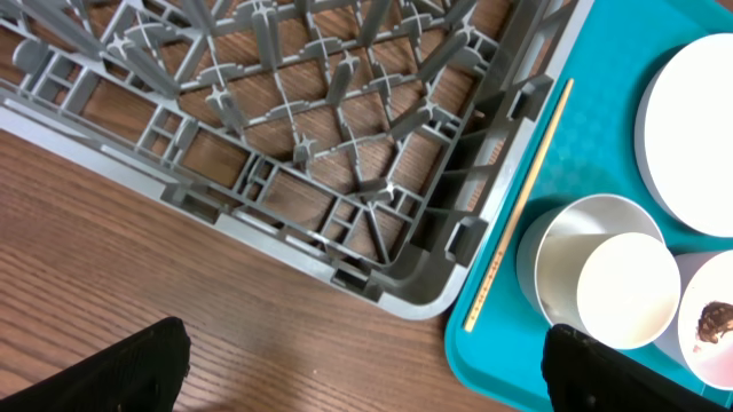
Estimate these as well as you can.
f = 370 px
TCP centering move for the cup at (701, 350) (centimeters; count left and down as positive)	(-30.8, 19.6)
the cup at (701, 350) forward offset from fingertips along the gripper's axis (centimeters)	17.7
